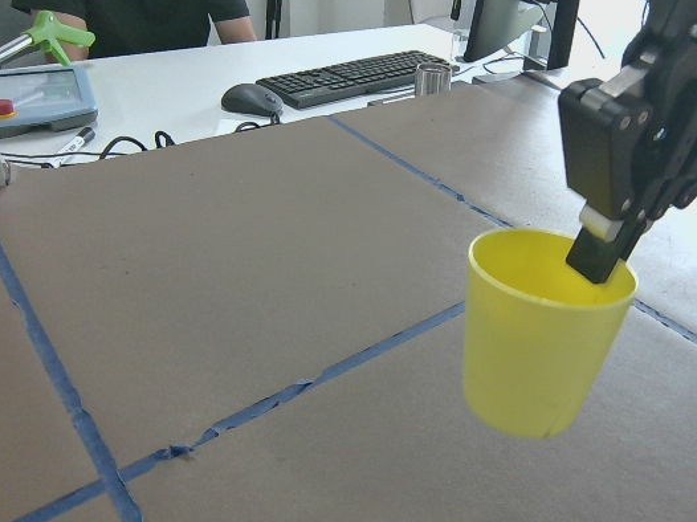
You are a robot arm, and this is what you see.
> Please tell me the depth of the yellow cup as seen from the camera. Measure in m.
0.274 m
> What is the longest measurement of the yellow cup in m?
0.102 m
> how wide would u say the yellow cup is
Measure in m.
0.070 m
